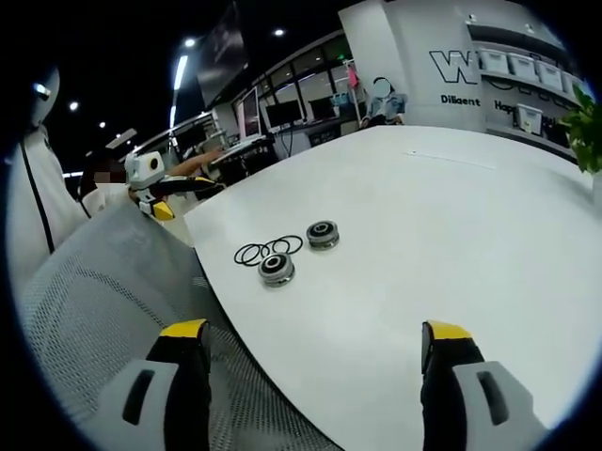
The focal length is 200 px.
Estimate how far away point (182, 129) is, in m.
4.202
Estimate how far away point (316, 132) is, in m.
2.109
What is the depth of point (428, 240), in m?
0.212
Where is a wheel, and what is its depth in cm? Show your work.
Position in the image: (322, 234)
Edge pixels: (308, 239), (338, 231)
Span in pixels = √((338 − 308)² + (239 − 231)²) = 31 px
Actual span ≈ 3.9 cm
Distance = focal length × actual span ÷ span in pixels = 200 × 3.9 ÷ 31 = 25.2 cm
